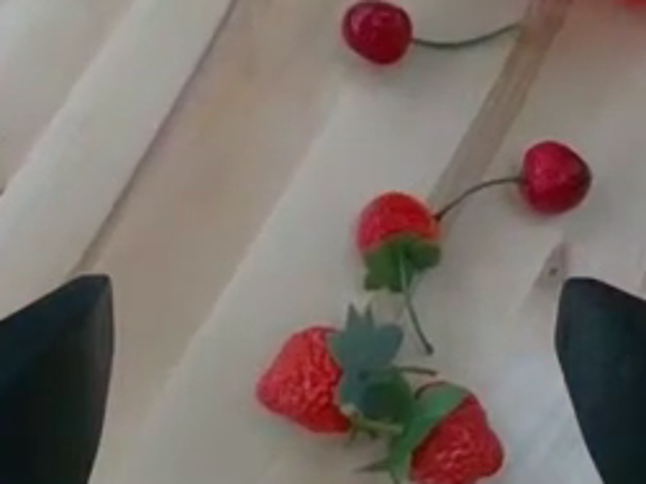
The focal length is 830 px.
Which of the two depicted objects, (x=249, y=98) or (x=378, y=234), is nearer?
(x=378, y=234)

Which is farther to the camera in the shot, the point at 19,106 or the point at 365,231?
the point at 19,106

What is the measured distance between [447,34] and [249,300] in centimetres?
11.9

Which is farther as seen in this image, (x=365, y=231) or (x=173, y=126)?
(x=173, y=126)

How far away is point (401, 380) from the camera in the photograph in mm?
259

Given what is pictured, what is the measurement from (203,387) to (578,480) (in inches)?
4.81

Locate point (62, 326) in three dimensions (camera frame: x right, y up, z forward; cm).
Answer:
(-2.8, -0.9, 8.7)

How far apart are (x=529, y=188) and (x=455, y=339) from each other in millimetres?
55

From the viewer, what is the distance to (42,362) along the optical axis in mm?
80

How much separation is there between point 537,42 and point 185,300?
0.507 ft

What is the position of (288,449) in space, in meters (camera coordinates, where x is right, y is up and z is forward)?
(-0.012, -0.067, 0.276)

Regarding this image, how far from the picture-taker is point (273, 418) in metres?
0.278

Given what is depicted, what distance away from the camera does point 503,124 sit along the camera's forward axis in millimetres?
294

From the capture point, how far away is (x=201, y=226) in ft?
0.950

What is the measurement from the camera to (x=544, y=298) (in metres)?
0.283

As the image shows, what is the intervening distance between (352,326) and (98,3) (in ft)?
0.513

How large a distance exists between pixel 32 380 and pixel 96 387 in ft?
0.064

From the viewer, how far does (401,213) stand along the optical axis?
0.272 metres

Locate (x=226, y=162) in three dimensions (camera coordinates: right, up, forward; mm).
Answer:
(-35, 29, 293)

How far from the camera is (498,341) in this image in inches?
11.05

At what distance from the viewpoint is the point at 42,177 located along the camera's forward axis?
0.963 ft
